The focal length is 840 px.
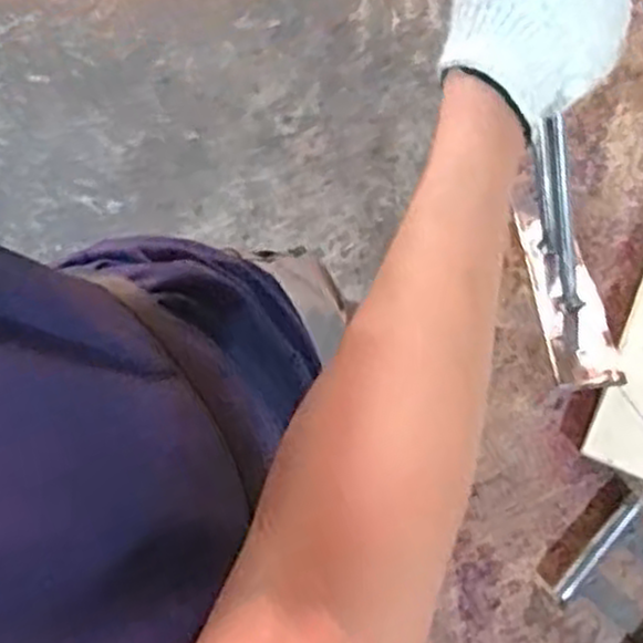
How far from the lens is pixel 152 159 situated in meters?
1.480

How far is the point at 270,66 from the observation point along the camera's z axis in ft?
4.833

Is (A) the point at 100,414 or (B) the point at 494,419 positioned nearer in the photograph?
(A) the point at 100,414

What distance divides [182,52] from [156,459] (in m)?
1.249

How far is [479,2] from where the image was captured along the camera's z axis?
0.401 m

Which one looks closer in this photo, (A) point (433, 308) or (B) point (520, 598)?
(A) point (433, 308)

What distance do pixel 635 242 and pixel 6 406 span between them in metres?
0.514

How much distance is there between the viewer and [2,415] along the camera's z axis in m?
0.297

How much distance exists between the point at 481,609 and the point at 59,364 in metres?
0.410

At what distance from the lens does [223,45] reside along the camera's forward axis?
4.855ft

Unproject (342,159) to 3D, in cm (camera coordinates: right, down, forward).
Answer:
(3.8, -28.2, 144.5)

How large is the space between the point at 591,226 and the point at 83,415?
1.514ft

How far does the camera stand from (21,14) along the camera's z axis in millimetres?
1495

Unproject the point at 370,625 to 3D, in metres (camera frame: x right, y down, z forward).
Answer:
(0.018, 0.104, 0.300)

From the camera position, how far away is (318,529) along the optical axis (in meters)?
0.322

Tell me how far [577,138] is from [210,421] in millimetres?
413

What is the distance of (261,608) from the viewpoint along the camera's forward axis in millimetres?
318

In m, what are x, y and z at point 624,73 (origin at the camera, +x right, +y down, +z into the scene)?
(0.256, -0.209, 0.677)

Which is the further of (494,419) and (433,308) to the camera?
(494,419)

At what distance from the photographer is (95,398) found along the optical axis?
1.157ft

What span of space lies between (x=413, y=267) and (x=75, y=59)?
1324mm
